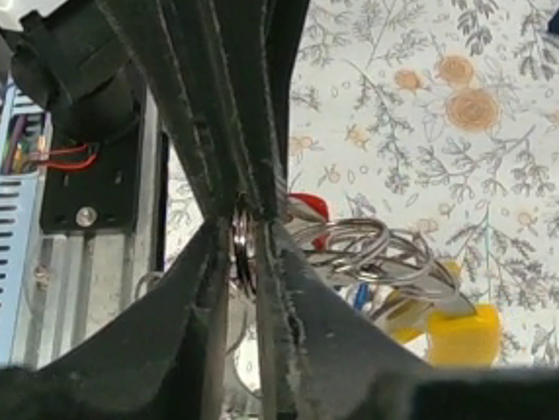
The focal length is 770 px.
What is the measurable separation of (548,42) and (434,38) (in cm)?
9.0

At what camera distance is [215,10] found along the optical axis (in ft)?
0.411

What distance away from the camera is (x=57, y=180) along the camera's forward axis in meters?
0.568

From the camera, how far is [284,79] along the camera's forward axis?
0.529 ft

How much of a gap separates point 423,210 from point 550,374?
1.704 ft

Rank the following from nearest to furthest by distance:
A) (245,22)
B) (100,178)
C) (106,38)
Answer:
1. (245,22)
2. (106,38)
3. (100,178)

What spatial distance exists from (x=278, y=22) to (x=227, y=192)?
40 millimetres

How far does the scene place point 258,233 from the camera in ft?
0.445

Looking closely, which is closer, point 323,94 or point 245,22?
point 245,22

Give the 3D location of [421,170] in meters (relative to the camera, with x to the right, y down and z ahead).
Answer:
(0.103, -0.029, 0.563)

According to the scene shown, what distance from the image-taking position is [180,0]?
0.125 m

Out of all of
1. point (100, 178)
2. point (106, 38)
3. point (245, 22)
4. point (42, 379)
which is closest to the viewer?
point (42, 379)

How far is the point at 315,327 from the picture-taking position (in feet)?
0.302

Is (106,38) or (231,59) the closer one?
(231,59)

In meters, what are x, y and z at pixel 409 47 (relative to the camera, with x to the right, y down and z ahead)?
(0.105, -0.132, 0.619)

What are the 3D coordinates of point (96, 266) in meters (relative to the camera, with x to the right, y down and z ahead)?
(-0.129, 0.039, 0.540)

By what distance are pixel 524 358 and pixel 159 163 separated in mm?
291

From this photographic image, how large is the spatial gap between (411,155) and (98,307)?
249 millimetres

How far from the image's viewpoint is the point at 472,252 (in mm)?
530

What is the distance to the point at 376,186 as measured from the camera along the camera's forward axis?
55.8 cm

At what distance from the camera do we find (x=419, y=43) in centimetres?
62.0

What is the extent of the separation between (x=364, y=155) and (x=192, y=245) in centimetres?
45.5
